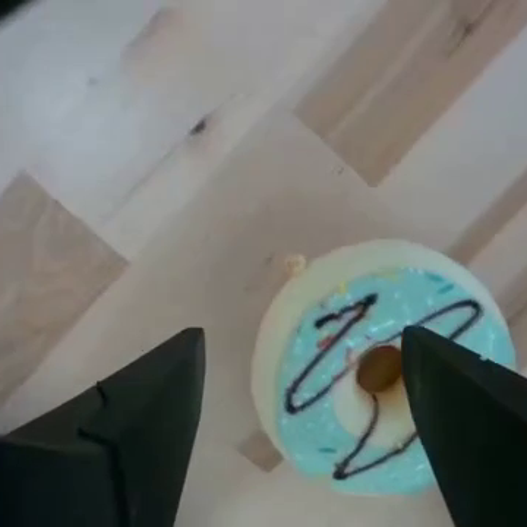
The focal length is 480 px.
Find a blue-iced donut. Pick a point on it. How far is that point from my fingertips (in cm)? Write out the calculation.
Where the fingertips would meet: pixel (308, 351), depth ≈ 11.0 cm
Blue-iced donut: pixel (382, 286), depth ≈ 13.5 cm
Ahead = object depth − fingertip depth = 13.5 − 11.0 = 2.5 cm
Right of the fingertips ≈ 2.4 cm
Down from the fingertips ≈ -1.4 cm
Straight-line distance = √(ahead² + right² + down²) = √(2.5² + 2.4² + (-1.4)²) = 3.7 cm
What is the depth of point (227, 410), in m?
0.171
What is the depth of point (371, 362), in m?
0.146
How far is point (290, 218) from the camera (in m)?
0.161
